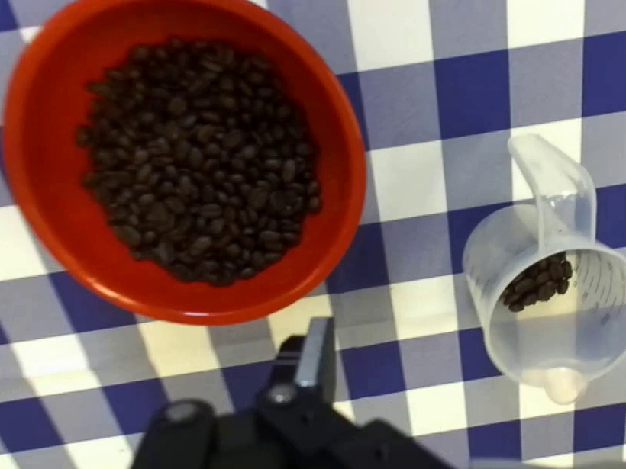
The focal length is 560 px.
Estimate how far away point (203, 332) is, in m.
0.374
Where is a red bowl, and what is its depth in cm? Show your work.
Location: (48, 156)
Endpoints: (4, 163), (365, 163)
Size in pixels = 365 − 4 = 361 px
True size ≈ 16.8 cm
Depth = focal length × true size ÷ size in pixels = 560 × 16.8 ÷ 361 = 26.1 cm
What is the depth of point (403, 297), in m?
0.373
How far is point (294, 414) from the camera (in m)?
0.111
